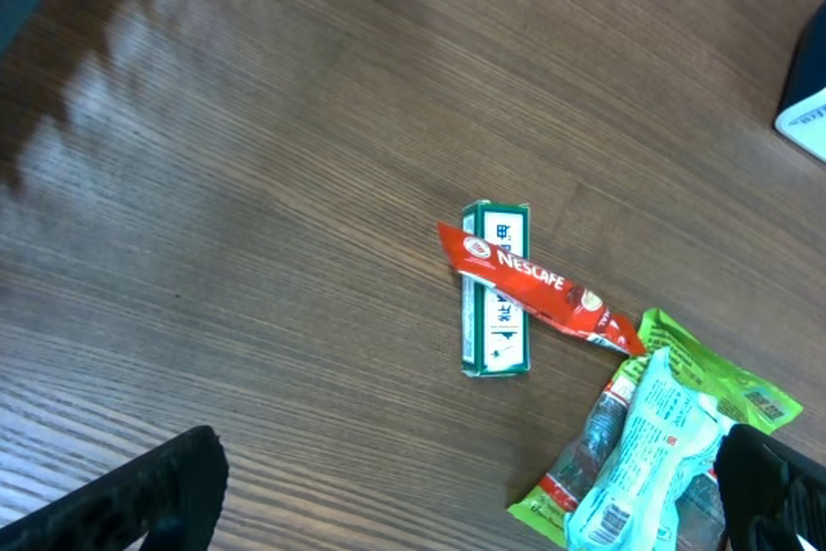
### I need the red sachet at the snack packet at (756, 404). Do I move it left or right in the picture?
right

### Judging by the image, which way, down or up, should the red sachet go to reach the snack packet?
down

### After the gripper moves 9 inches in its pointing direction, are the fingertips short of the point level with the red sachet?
no

